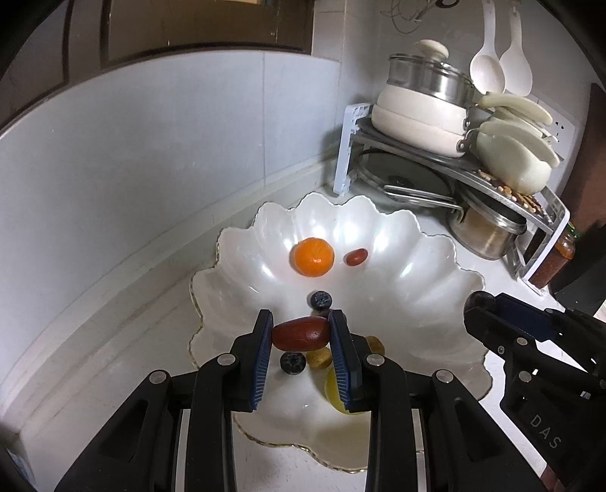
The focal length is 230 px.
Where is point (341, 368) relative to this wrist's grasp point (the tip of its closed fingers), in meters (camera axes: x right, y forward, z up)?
(0.016, -0.050, -0.008)

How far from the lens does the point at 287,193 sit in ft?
1.173

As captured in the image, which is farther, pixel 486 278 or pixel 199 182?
pixel 486 278

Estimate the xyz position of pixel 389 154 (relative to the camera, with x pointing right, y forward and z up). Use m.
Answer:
(0.196, 0.454, 0.227)

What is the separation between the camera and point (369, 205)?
0.918 ft

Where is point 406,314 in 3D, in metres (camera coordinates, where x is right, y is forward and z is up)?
(0.119, 0.235, -0.065)

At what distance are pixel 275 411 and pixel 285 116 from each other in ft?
1.119

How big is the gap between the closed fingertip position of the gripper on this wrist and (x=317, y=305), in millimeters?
99

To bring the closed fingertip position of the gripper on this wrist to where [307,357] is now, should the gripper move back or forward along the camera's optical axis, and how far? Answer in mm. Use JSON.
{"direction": "forward", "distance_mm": 56}

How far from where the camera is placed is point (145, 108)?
0.139 meters

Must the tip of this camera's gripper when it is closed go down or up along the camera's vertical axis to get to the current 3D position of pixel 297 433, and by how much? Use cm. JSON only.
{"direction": "down", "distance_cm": 8.2}

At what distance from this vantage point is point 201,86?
0.554ft

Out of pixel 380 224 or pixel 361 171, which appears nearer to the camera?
pixel 380 224

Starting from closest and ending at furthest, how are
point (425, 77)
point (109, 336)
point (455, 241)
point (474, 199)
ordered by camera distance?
point (109, 336), point (425, 77), point (474, 199), point (455, 241)

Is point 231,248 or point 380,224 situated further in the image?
point 380,224

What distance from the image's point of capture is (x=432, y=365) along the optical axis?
18.1 centimetres

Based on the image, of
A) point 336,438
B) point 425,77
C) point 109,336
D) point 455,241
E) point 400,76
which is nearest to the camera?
point 336,438

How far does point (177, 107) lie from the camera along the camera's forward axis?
164 mm

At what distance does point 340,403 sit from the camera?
0.143m

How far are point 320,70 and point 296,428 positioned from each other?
0.437 m

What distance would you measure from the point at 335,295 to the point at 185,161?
218 millimetres

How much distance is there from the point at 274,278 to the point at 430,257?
0.187 meters

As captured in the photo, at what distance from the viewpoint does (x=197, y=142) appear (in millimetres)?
207

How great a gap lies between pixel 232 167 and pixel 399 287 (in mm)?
250

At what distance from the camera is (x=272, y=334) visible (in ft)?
0.375

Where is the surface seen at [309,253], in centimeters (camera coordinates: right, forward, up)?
(0.9, 24.7, 0.3)

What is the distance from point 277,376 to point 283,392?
1.6 cm
